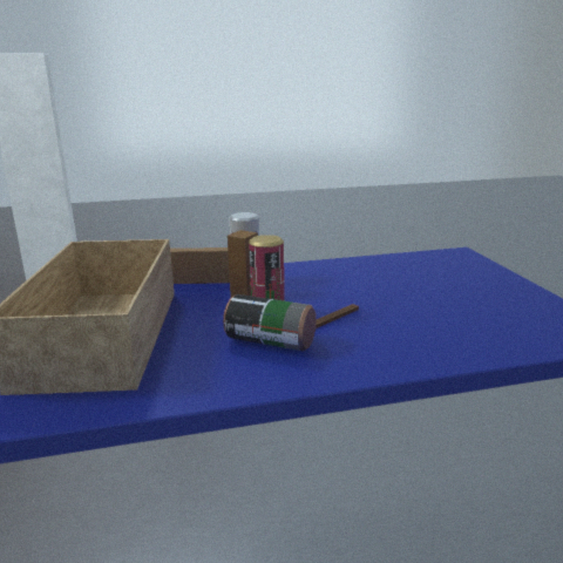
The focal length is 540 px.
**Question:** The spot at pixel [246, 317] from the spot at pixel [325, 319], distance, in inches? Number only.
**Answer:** 5.8

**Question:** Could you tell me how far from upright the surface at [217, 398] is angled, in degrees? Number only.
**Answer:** 90

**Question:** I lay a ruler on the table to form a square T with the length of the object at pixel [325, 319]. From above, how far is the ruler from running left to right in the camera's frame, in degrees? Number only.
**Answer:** 48

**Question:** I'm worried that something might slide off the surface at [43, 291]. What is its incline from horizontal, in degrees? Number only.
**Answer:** 90

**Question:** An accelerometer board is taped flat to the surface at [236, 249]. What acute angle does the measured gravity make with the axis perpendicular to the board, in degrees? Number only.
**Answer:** 90

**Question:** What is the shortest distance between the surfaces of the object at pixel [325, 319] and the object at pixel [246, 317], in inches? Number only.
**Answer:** 1.0

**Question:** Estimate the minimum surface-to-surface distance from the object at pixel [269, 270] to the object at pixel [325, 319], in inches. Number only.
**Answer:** 1.6

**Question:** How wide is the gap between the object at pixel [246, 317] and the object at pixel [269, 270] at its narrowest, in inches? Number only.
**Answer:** 0.6

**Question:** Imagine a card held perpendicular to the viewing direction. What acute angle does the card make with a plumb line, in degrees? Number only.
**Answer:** 21

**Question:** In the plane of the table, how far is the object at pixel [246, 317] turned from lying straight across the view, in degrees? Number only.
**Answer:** 23

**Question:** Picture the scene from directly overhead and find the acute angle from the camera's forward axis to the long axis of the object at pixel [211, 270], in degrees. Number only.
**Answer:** 90

